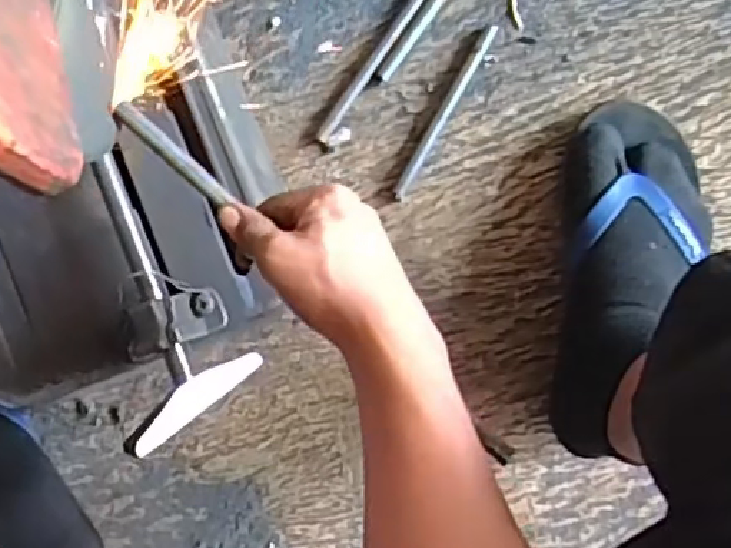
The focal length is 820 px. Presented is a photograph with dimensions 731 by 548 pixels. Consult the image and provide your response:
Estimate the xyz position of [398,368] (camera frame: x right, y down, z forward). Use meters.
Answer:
(0.015, 0.042, 0.371)

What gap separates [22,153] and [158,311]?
9.90 inches

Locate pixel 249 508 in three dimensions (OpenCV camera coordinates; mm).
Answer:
(-95, 192, 671)

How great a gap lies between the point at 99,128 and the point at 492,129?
31.7 cm

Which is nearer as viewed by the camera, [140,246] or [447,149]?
[140,246]

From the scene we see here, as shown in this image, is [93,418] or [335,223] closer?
[335,223]

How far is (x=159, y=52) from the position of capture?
58.3 centimetres

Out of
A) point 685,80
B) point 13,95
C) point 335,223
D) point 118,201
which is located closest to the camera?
point 13,95

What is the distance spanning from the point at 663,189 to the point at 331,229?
297mm

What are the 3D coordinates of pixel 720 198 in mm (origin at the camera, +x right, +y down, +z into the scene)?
(272, -58, 633)

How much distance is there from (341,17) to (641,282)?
0.313 m

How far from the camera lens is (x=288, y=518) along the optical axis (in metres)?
0.669

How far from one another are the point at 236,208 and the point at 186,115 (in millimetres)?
179

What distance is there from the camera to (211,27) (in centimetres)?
64.5

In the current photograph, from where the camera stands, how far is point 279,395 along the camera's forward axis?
66.8 cm

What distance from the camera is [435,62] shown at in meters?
0.649

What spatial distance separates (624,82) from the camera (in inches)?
25.04

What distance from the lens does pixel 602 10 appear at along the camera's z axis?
2.092 feet

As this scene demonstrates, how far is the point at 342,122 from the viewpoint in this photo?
0.655 meters

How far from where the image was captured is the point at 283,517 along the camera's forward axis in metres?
0.669

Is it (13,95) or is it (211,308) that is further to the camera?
(211,308)

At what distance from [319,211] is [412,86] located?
0.865ft

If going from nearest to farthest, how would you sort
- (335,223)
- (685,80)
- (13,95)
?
(13,95), (335,223), (685,80)
